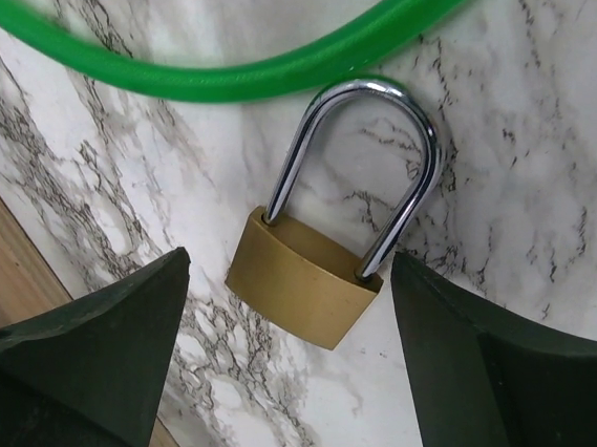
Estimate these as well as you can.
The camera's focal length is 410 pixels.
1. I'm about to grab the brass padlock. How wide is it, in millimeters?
47 millimeters.
